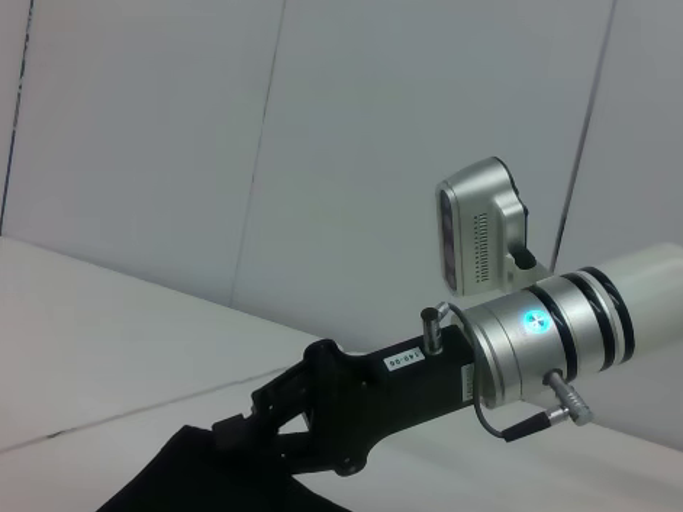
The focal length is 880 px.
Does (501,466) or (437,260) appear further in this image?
(437,260)

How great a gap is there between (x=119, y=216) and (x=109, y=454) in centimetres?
60.5

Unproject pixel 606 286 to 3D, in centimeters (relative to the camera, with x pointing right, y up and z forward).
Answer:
(14.9, -1.7, 50.9)

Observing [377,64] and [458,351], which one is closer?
[458,351]

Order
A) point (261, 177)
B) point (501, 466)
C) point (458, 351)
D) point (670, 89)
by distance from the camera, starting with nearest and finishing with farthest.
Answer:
point (458, 351) < point (501, 466) < point (670, 89) < point (261, 177)

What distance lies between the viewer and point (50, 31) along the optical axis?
1161mm

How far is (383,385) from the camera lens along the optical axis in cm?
48.8

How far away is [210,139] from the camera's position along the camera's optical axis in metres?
1.08

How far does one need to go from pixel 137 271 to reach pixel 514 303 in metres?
0.73

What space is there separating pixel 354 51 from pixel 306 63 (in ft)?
0.20

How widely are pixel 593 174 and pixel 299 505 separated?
547 mm

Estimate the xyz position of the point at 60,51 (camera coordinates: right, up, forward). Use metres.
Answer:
(-0.373, 0.272, 1.158)

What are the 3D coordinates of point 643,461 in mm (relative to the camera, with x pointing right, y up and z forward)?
(269, -185, 815)

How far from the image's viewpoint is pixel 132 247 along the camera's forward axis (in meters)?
1.14

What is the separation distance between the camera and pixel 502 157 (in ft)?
3.09

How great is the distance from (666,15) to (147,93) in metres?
0.61

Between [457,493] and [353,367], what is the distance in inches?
8.10

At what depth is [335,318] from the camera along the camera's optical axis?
3.380 feet

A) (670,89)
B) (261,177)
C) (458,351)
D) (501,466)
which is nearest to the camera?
(458,351)

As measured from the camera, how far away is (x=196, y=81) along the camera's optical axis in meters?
1.09

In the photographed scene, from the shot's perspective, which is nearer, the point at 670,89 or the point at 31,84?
the point at 670,89

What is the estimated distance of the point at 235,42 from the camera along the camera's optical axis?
1.06 meters

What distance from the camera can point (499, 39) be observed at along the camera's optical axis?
934 millimetres
